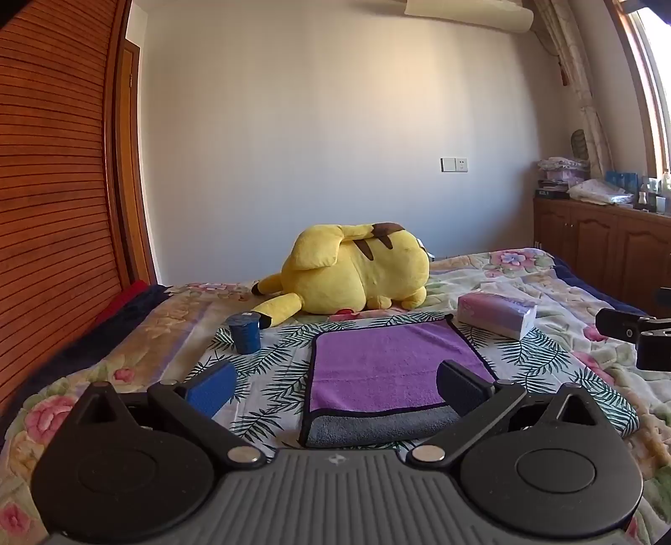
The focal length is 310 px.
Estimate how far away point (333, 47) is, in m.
1.439
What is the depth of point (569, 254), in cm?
142.3
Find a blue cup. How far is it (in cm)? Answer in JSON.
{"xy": [245, 333], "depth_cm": 56.1}
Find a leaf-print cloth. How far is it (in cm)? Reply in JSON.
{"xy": [273, 364], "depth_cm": 53.5}
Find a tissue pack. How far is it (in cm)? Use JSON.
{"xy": [496, 312], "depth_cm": 55.2}
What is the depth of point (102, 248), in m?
0.711
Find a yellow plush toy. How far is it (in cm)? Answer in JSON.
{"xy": [352, 273], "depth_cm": 77.3}
